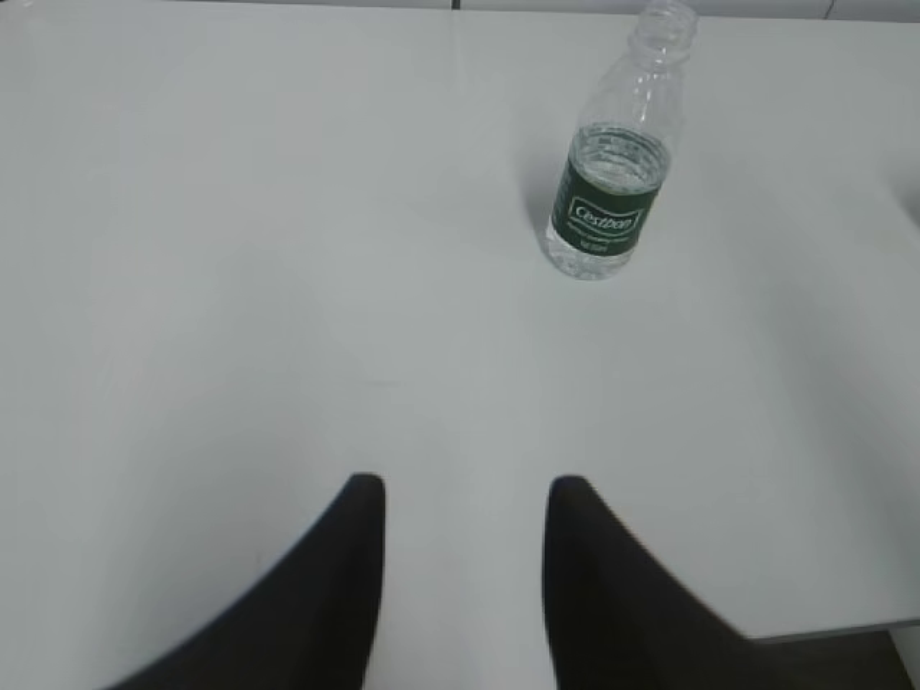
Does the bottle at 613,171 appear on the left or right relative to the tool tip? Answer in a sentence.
Relative to the end effector, the bottle at 613,171 falls on the right.
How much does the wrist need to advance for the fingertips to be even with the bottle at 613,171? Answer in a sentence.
Projected onto the approach axis, the distance from the fingertips to the bottle at 613,171 comes to 0.305m.
